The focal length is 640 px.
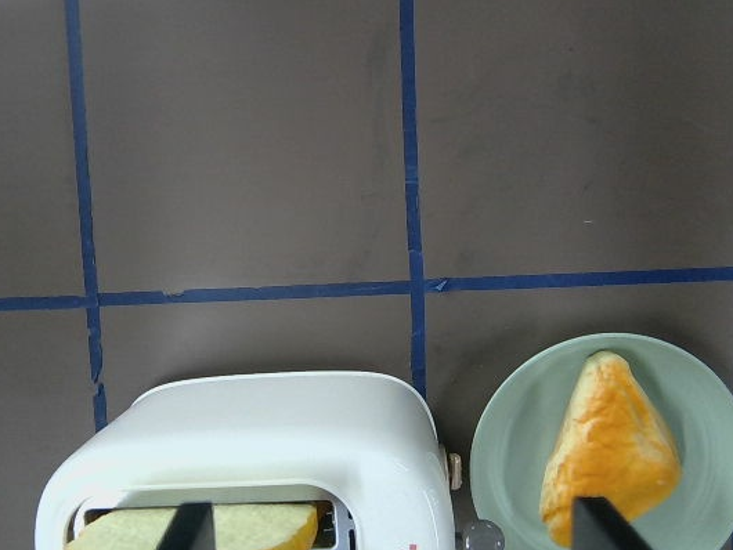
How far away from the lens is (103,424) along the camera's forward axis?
1.586ft

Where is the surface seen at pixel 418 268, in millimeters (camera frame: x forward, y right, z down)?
(470, 38, -5)

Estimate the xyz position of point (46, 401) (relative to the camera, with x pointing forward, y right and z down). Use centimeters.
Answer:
(48.2, -24.6, 9.7)

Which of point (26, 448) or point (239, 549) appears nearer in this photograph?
point (239, 549)

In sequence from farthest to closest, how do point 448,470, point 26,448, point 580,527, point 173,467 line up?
point 26,448 → point 448,470 → point 173,467 → point 580,527

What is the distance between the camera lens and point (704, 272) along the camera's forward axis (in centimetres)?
46.8

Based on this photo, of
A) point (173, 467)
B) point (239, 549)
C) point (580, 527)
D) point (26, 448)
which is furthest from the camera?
point (26, 448)

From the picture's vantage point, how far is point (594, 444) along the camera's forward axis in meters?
0.43

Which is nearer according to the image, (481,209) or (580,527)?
(580,527)

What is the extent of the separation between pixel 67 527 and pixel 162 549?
0.25 metres

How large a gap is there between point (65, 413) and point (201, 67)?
11.07 inches

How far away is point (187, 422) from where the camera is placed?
0.37 m

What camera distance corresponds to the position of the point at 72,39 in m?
0.46

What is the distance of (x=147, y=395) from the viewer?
0.45 metres

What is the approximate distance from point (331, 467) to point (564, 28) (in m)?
0.34

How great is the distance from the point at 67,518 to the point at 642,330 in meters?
0.40

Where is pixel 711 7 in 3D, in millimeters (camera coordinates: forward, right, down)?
(451, 240, -186)

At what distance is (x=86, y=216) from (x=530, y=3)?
0.35m

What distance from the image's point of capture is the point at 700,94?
0.46m

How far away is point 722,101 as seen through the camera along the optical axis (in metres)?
0.46

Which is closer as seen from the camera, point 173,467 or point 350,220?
point 173,467

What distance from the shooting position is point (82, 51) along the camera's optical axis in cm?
45.8

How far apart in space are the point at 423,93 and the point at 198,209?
0.18 metres
